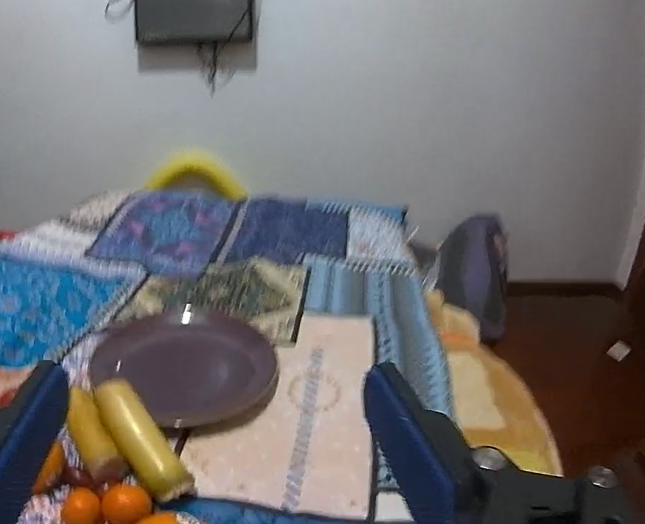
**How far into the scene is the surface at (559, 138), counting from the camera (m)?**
1.60

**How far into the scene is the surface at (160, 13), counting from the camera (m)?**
1.18

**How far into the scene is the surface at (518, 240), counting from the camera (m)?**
1.77

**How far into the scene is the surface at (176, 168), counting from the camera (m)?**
1.46

